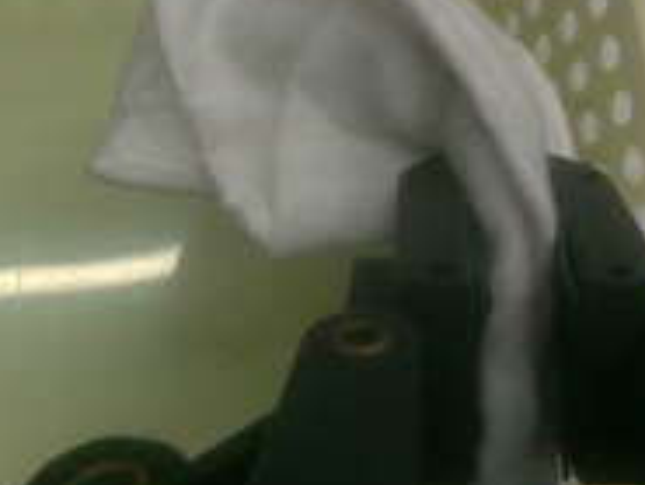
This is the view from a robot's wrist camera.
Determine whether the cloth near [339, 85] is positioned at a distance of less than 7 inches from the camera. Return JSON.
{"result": true}
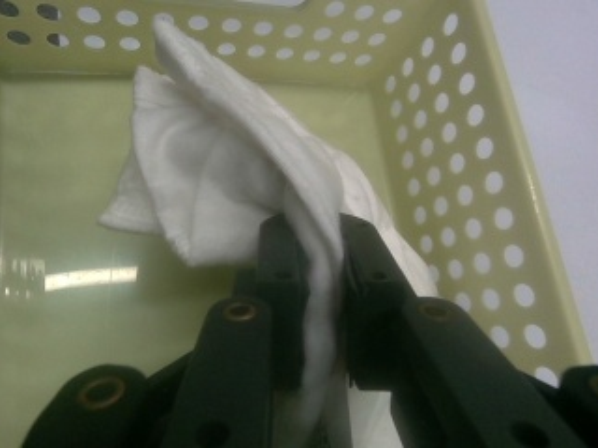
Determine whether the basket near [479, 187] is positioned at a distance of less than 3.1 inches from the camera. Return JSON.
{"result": false}
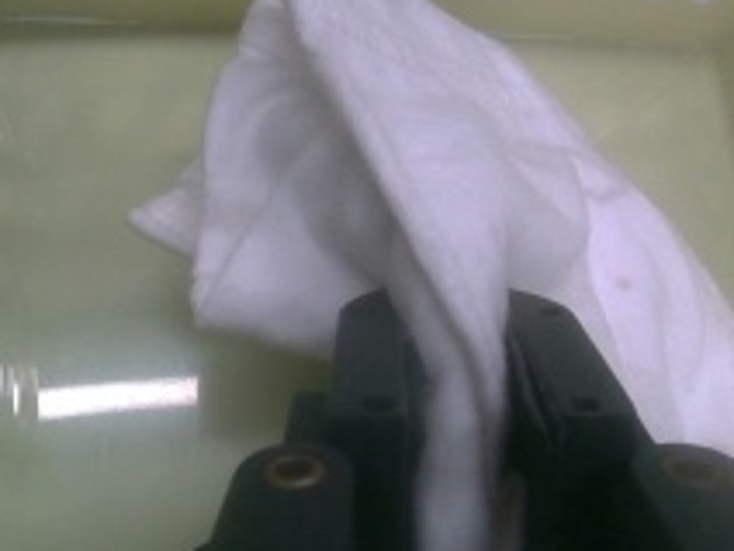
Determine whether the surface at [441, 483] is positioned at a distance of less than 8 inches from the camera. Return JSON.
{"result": true}
